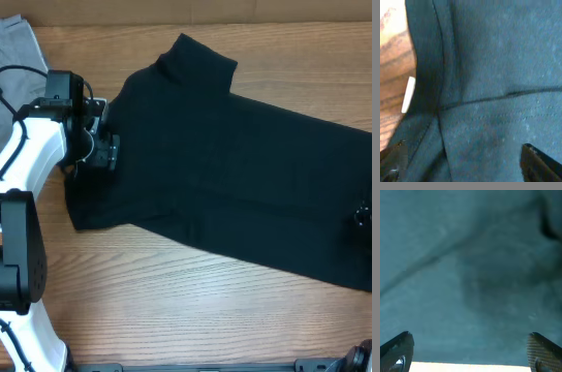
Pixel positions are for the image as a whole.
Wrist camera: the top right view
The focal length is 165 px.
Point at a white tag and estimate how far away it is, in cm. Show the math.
Position in the image: (408, 94)
Edge pixels: (404, 113), (413, 77)
Size in pixels = sqrt((413 - 404)^2 + (113 - 77)^2) = 37 px
Real size ≈ 2.7 cm
Distance from the camera = focal length * real size / size in pixels = 165 * 2.7 / 37 = 12.0 cm
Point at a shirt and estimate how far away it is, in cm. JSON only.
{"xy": [530, 76], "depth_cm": 12.7}
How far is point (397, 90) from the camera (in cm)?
11.8
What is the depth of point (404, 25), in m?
0.110
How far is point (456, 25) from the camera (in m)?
0.114
